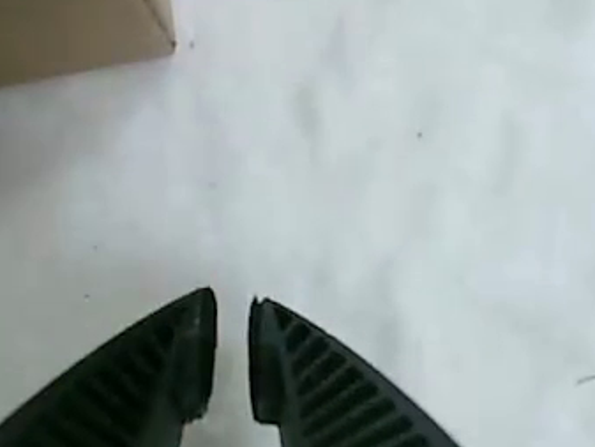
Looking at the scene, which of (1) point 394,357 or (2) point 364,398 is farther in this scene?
(1) point 394,357

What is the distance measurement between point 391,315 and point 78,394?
0.059m

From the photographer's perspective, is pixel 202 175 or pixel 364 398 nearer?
pixel 364 398

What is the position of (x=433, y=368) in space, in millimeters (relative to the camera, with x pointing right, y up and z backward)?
(24, -26, -141)

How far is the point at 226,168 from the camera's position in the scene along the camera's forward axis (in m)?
0.145

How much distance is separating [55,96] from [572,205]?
0.314 ft

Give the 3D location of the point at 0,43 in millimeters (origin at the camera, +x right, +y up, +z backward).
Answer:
(-45, 27, -119)

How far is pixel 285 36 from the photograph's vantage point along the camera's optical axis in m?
0.147

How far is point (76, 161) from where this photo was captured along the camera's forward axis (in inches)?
5.76

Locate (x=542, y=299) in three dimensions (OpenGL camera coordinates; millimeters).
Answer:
(43, -13, -141)

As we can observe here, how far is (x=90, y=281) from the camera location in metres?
0.145

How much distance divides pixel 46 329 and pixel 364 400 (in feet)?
0.214

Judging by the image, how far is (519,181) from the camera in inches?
5.62

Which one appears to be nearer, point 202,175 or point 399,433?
point 399,433

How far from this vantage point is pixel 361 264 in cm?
14.3

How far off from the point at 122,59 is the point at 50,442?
6.9 centimetres

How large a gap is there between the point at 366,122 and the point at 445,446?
2.55 inches

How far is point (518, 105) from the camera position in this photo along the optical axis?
0.144m

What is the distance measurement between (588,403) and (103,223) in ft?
0.301

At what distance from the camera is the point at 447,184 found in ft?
0.471

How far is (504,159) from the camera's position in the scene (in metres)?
0.143
